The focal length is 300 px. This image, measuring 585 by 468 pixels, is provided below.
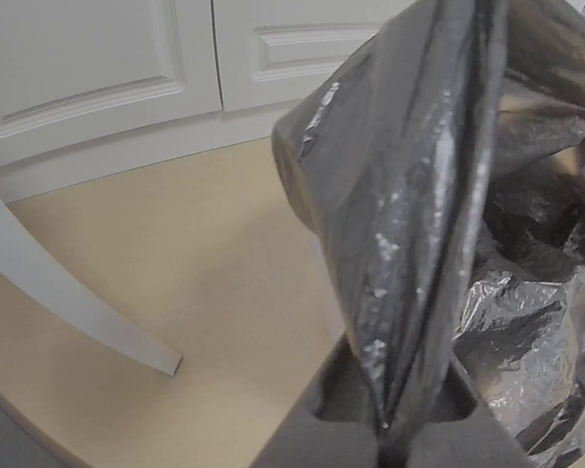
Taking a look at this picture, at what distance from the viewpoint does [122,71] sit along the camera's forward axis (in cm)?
35.4

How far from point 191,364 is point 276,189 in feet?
0.89

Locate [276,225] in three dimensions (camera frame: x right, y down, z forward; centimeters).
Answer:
(-2.3, -1.1, 44.9)

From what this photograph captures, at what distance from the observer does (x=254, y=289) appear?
400 millimetres

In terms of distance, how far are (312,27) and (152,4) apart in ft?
0.73

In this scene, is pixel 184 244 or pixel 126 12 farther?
pixel 184 244

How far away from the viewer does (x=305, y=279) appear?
0.41m

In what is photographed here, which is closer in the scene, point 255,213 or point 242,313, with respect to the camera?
point 242,313

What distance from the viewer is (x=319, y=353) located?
35.6 centimetres

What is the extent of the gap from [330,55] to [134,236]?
40.7 cm

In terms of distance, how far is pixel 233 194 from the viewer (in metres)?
0.48

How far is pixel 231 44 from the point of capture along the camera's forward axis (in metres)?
0.37

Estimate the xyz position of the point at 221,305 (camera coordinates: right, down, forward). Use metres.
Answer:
(-0.089, 0.089, 0.390)

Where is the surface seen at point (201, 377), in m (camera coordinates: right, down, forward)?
(-0.107, 0.162, 0.345)

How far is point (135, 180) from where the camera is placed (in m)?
0.49

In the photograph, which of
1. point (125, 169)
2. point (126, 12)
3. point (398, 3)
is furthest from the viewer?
point (125, 169)

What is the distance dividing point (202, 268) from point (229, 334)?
0.10 m

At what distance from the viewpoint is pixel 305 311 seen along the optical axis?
0.38 metres

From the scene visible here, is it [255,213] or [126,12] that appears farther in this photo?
[255,213]

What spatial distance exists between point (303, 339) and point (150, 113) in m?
0.37

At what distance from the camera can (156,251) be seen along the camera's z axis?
0.43 metres

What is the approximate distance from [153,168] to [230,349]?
12.59 inches

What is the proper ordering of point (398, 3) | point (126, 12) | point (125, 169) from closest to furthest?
point (126, 12), point (398, 3), point (125, 169)
